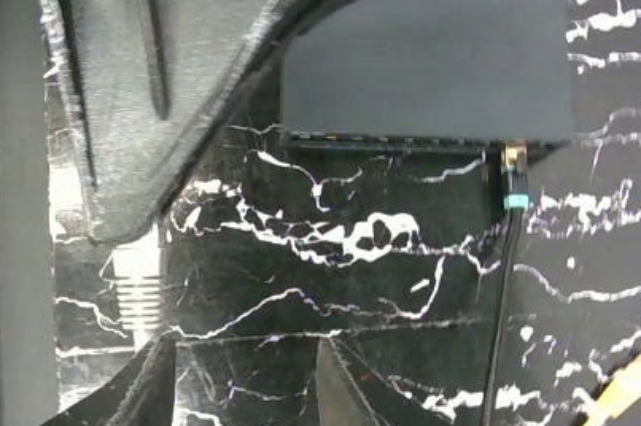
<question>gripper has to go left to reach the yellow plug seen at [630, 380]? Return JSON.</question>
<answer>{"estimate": false}</answer>
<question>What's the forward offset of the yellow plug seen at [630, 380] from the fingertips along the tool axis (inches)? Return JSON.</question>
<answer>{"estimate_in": 3.5}</answer>
